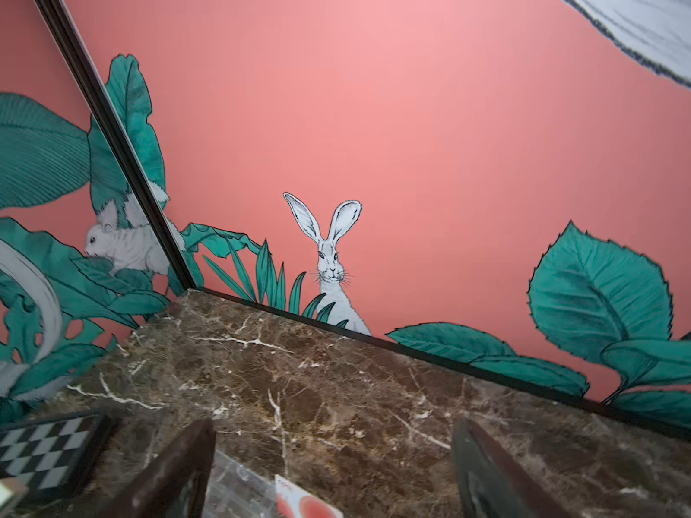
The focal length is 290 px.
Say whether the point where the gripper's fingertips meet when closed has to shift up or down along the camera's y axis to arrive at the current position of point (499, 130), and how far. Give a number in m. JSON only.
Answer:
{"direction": "up", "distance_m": 0.201}

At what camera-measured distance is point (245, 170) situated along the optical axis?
59.0cm

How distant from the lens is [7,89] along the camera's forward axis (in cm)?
53.2

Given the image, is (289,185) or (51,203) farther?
(51,203)

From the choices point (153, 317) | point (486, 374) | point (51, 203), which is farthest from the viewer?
point (153, 317)

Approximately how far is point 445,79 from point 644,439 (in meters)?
0.527

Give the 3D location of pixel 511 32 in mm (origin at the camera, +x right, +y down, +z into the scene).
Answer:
(176, -226, 328)

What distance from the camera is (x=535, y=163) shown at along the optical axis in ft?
1.223

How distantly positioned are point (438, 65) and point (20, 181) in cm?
79.6

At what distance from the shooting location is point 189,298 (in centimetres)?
82.2

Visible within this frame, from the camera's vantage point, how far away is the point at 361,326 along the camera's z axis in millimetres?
657

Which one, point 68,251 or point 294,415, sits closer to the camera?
point 294,415

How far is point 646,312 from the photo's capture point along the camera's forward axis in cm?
39.6

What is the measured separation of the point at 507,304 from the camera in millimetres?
477

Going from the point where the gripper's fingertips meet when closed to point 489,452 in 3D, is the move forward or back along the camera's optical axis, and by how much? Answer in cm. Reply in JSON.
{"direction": "back", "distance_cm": 1.7}

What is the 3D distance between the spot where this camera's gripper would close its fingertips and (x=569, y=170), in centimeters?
41.0

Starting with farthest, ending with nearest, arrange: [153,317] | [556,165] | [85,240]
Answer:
[153,317], [85,240], [556,165]

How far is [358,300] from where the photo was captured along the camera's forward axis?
2.042 feet

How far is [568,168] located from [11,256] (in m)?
0.963

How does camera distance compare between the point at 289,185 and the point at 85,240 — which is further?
the point at 85,240

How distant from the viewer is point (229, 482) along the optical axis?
42.1cm

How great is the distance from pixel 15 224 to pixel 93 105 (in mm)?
291

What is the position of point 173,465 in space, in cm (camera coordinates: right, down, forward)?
(-4.2, 4.7, 6.7)

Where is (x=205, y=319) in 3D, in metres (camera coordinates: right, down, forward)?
(-0.367, 0.150, 0.740)

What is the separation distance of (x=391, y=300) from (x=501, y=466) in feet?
1.691

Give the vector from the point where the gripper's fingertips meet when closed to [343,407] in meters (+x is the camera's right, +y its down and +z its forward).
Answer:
(0.001, 0.190, 0.408)

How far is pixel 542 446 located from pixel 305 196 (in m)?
0.523
